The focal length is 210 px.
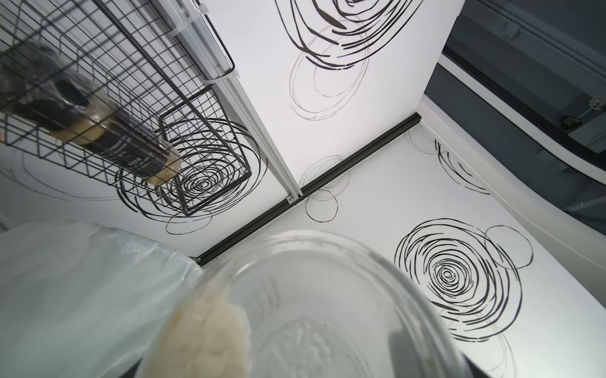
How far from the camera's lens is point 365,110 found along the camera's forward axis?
0.605 meters

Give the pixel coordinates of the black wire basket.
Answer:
(130, 108)

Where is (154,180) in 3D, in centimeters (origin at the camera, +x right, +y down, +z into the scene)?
(-13.3, -0.9, 19.1)

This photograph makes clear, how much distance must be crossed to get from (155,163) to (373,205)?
0.672 m

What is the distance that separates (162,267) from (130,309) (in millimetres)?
47

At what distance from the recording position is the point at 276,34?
12.72 inches

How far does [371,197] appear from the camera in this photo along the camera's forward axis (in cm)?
74.4

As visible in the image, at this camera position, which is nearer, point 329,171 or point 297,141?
point 297,141

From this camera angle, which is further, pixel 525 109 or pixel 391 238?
pixel 525 109

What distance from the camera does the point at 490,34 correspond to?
5.705ft

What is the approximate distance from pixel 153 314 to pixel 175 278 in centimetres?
4.1

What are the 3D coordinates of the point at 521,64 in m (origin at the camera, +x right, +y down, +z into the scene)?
(1.749, -0.942, 1.665)

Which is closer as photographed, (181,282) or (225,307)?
(225,307)

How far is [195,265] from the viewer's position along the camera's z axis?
0.751 feet

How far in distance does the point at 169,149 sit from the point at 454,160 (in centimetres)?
84.5

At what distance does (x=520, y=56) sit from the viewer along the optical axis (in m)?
1.644

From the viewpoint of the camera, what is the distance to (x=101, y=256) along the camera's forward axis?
0.156 metres

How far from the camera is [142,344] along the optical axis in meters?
0.214
